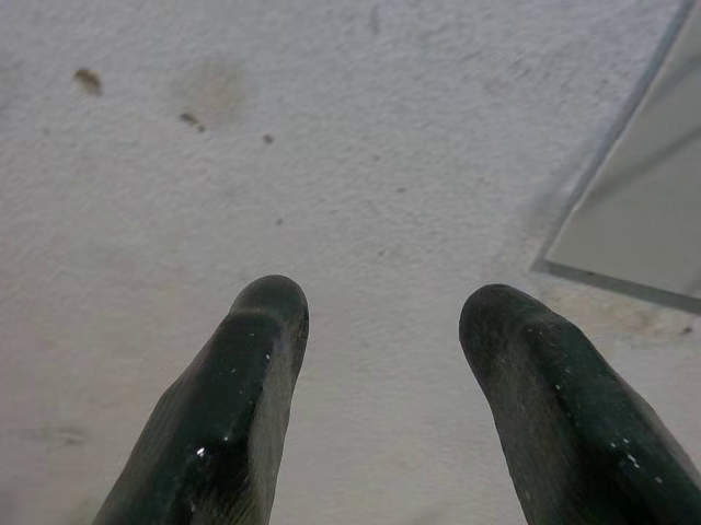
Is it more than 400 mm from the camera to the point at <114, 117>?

No

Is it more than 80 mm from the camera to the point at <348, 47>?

Yes

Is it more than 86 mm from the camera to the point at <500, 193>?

Yes

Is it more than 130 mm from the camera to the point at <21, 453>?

Yes

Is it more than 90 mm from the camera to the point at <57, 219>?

Yes

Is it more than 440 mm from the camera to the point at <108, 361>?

No

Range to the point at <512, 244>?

191 mm

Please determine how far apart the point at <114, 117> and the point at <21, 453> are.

210 mm

